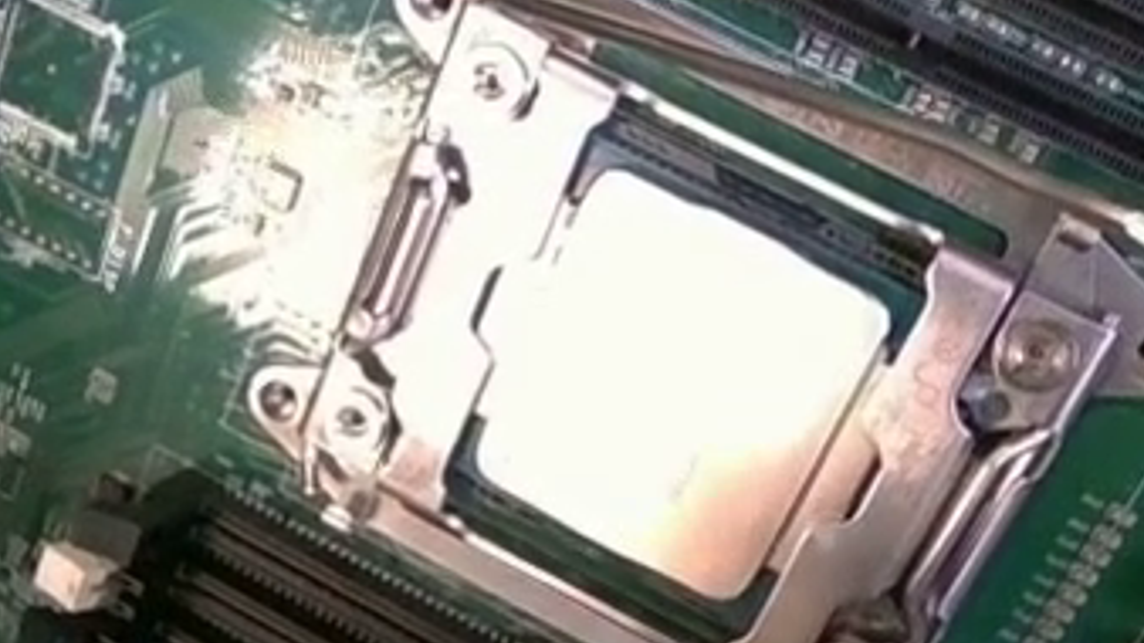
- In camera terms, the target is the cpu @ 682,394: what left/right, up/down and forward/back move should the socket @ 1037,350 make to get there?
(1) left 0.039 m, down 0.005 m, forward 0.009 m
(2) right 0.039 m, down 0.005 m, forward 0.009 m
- (1)
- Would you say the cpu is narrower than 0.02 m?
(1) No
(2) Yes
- (1)
